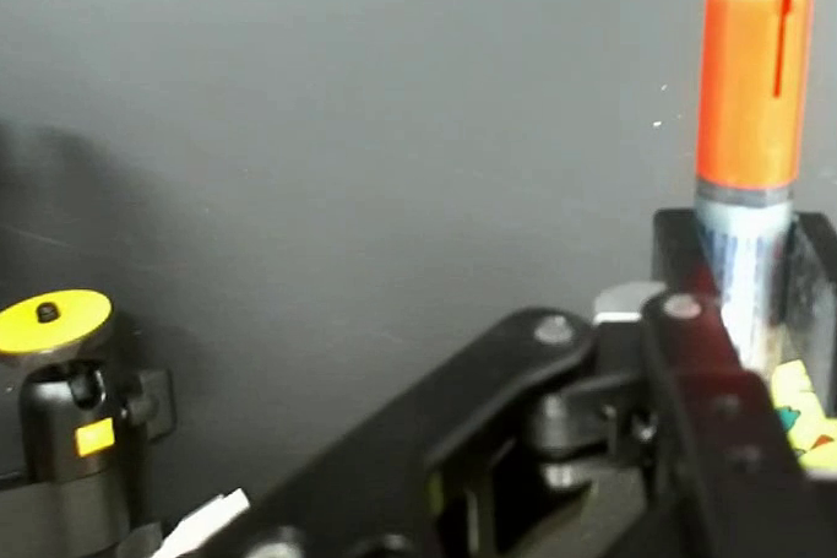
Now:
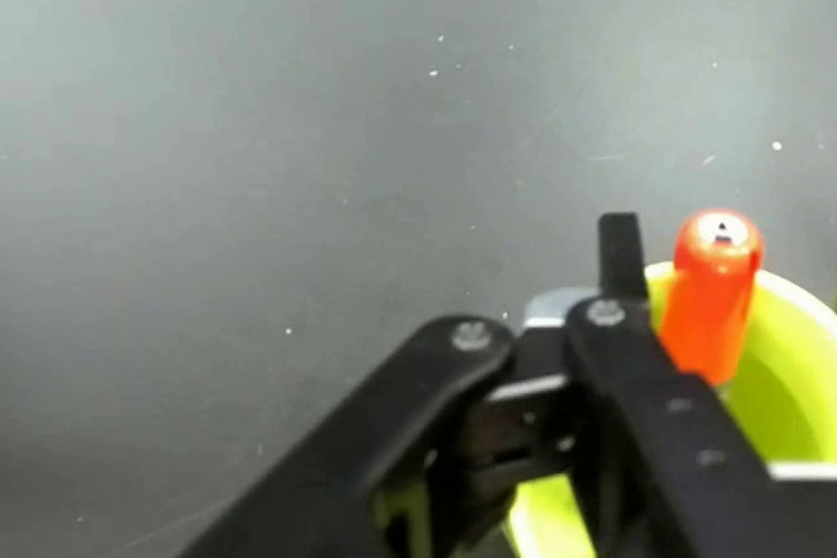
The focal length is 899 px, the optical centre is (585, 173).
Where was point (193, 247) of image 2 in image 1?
[454, 290]
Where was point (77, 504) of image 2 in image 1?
hidden
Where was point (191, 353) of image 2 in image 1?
hidden
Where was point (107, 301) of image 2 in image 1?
[389, 335]
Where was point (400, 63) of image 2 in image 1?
[625, 113]
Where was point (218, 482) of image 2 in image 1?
hidden
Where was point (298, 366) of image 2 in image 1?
hidden
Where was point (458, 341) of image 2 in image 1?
on the gripper
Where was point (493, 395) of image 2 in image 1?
on the gripper
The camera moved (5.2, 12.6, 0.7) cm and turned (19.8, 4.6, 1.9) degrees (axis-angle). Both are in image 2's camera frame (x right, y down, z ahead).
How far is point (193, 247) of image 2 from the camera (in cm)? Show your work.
Match in image 1: (454, 290)
Lens distortion: small
Without the rotation = (454, 290) rotated by (-19.8, -4.6, -1.9) degrees = (369, 647)
Shift in y = 647 - 247 = 400 px
Pixels from centre = 647 - 173 = 474 px
Depth = (focal length * move down - pixels from centre * move ahead) / shift = (899 * 12.6 - 474 * 0.7) / 400 = (11327.4 - 331.8) / 400 = 10995.6 / 400 = 27.5 cm
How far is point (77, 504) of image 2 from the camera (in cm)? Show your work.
Match in image 1: hidden, so can't triangulate
Depth by eye ≈ 25.1 cm
